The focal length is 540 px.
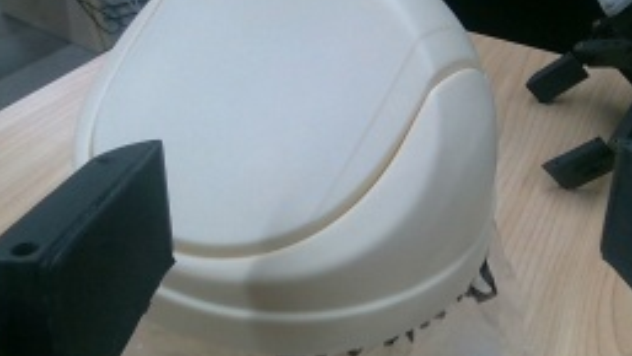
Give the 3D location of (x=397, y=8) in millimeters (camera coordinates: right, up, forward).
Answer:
(20, 42, 130)

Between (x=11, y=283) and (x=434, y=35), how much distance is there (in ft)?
0.35

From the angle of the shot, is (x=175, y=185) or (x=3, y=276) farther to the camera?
(x=175, y=185)

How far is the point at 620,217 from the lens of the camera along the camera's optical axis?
0.09m

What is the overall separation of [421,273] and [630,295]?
0.689ft

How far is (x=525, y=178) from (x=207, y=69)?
0.27 meters

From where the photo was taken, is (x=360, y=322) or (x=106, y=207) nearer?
(x=106, y=207)

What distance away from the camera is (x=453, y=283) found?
0.15 m

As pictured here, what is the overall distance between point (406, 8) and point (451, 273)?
2.80 inches

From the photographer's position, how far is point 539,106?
1.342 feet

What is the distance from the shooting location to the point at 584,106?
1.334ft

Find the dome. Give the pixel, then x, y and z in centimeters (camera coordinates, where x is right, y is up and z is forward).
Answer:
(291, 163), at (-0.6, 0.4, 13.0)

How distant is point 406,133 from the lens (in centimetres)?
13.0

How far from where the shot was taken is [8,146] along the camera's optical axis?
1.319 ft

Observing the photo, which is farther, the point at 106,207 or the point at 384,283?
the point at 384,283

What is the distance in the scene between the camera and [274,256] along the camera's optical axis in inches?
4.94

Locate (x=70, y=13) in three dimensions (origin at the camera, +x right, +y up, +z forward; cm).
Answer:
(-73.5, 49.3, 158.0)

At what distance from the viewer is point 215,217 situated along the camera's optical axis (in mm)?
129
